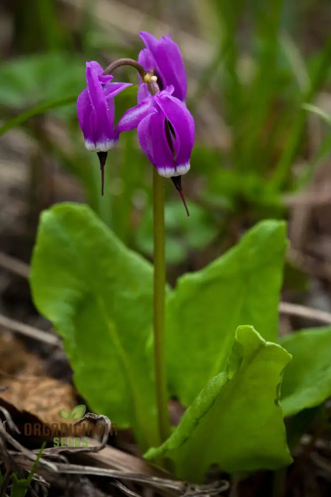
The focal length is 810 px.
Which is nearer in depth, the plant stem at [159, 305] or the reflexed purple petal at [178, 126]?
reflexed purple petal

Work out how far the pointed dark stamen tube at [102, 168] is from the camera's viewpoint. Give it in centimeters.
15.5

For the log: distance between the plant stem at [159, 305] and the reflexed purple petal at [178, 126], in centimeters?
4.2

What depth does the camera see the spot at pixel [254, 355] at, in centimeters?
16.1

Say the depth of the spot at pixel [125, 386]. Give it in centimeters.
20.6

